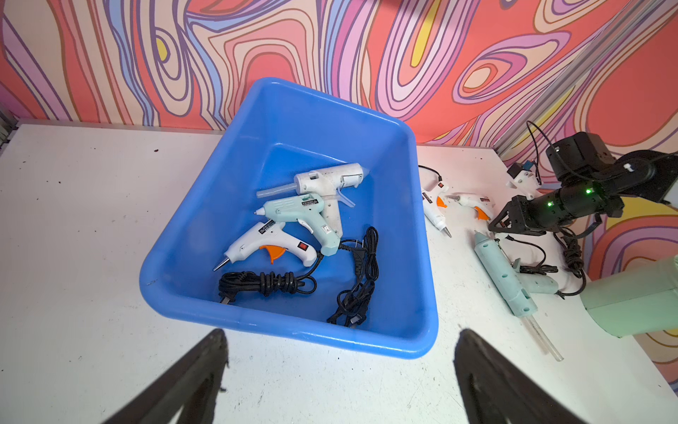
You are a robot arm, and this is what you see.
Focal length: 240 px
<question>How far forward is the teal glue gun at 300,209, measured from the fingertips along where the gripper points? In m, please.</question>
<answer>0.283 meters more.</answer>
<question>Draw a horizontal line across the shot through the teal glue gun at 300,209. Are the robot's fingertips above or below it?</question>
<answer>The robot's fingertips appear below the teal glue gun at 300,209 in the shot.</answer>
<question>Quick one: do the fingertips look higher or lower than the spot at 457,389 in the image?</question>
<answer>In the image, the fingertips appear higher than the spot at 457,389.</answer>
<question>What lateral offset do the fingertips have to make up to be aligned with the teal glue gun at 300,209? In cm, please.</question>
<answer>6.6 centimeters left, more or less.</answer>
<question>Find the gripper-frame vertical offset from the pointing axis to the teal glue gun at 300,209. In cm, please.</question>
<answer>It's 8.9 centimeters down in the gripper's frame.</answer>
